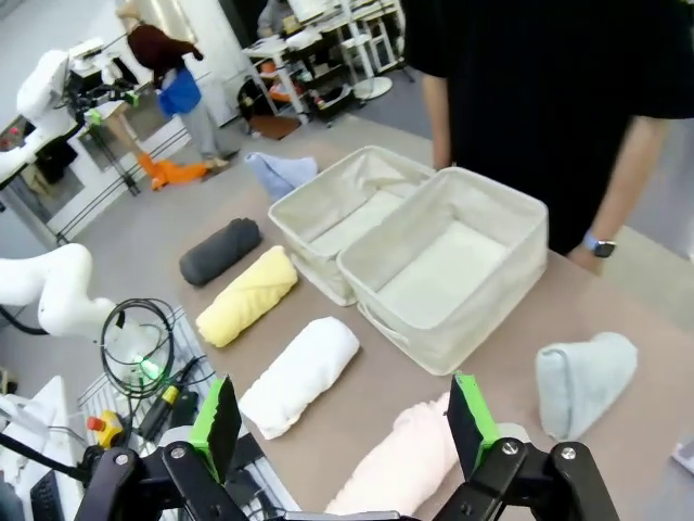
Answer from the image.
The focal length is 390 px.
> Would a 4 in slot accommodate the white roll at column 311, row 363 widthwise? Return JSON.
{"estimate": true}
